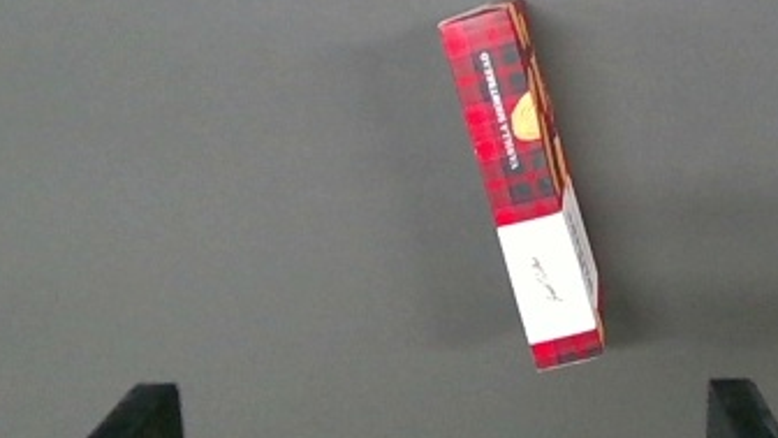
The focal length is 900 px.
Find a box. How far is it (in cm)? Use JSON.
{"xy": [489, 49], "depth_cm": 50.7}
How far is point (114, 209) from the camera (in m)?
0.642
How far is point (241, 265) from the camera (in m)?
0.641
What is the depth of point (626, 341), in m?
0.626
